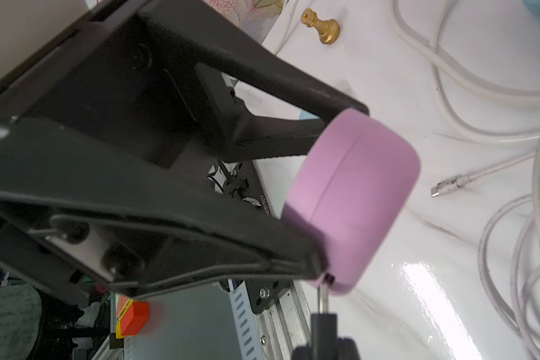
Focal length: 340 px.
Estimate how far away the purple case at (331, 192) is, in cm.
8.5
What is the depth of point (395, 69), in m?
0.347
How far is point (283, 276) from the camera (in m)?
0.095
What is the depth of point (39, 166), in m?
0.082
